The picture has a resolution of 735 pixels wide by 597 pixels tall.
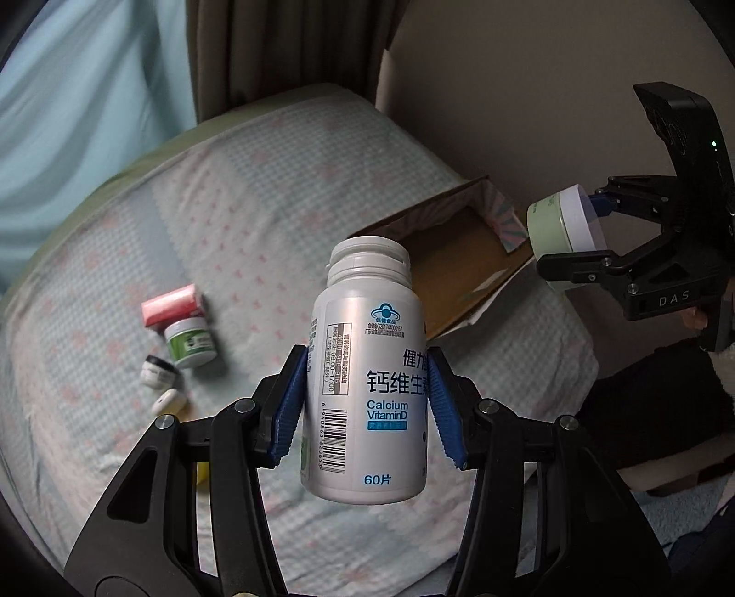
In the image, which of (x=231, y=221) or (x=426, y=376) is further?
(x=231, y=221)

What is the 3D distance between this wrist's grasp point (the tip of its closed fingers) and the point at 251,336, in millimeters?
334

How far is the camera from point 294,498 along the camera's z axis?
316mm

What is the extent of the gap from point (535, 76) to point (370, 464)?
73.9 cm

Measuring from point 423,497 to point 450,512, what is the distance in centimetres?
6.2

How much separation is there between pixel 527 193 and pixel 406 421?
761 millimetres

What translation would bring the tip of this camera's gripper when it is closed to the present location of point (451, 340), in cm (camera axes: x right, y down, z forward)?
(14.0, 6.8, 33.2)

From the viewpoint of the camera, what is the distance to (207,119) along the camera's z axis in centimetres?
59.2

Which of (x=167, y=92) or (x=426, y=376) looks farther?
(x=167, y=92)

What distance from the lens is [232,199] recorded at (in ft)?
1.59

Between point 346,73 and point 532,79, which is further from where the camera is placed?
point 346,73

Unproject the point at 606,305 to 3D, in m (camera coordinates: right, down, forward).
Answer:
(0.643, 0.067, 0.565)

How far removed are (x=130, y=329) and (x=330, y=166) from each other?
50.7cm

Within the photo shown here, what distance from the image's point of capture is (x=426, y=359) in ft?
0.35

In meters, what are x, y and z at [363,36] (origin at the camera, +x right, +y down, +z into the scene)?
(-0.016, -0.711, 0.597)

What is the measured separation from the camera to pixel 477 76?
0.55 m

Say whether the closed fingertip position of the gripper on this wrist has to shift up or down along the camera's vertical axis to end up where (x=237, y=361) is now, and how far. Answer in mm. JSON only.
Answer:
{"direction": "down", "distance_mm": 89}

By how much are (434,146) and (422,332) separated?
855mm

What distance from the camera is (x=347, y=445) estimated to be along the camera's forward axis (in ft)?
0.26

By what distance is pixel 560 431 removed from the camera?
5.9 centimetres

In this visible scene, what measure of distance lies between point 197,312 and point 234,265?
0.347 feet

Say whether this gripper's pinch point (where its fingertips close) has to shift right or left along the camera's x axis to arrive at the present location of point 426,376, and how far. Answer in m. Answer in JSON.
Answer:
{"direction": "right", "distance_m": 0.022}

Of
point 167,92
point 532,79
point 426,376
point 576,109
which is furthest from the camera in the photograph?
point 167,92

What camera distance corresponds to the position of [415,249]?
20.17 inches

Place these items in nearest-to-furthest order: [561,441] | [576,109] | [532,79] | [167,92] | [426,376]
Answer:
[561,441]
[426,376]
[576,109]
[532,79]
[167,92]

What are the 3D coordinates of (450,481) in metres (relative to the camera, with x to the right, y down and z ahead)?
(0.132, 0.325, 0.361)

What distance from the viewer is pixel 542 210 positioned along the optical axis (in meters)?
0.16
